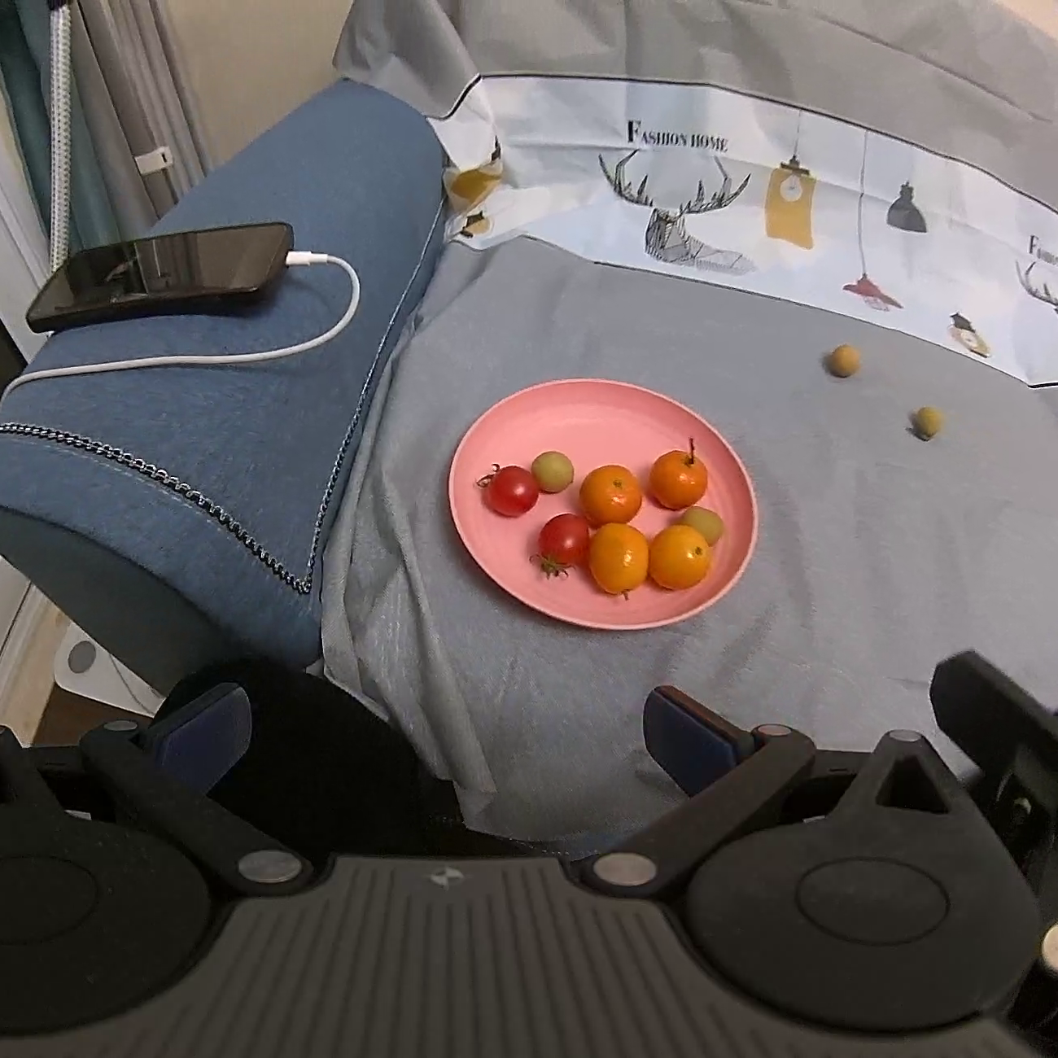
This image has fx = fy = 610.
Width-wise, the dark red tomato seen at (509, 490) comes in at 3.4 centimetres.
The estimated width of the orange fruit seen at (609, 490) is 3.8 centimetres.
A straight line from the grey cloth seen at (903, 553) to the yellow-green fruit seen at (704, 519) would be 17.2 centimetres long.
